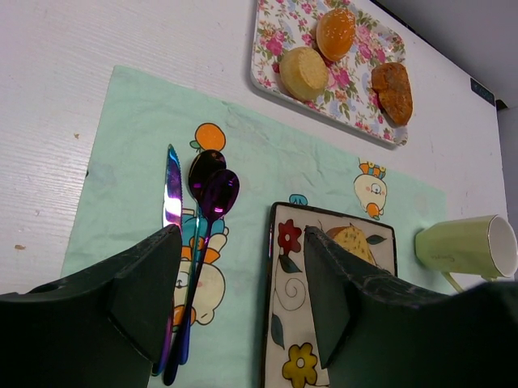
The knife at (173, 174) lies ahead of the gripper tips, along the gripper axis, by 14 cm.
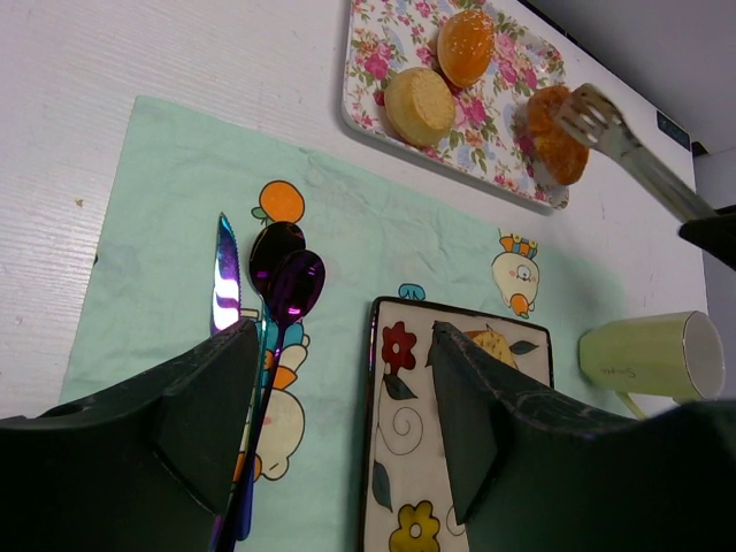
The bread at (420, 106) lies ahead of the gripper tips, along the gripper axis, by 27 cm.
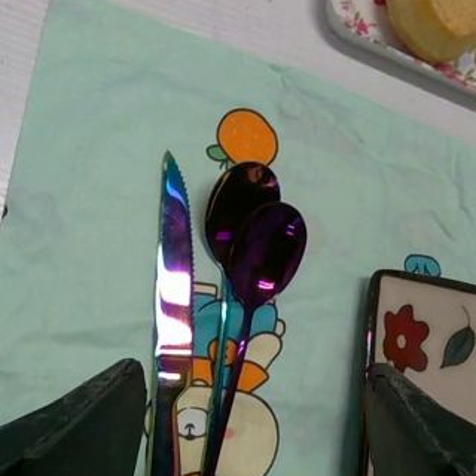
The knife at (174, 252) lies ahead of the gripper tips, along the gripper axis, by 12 cm.
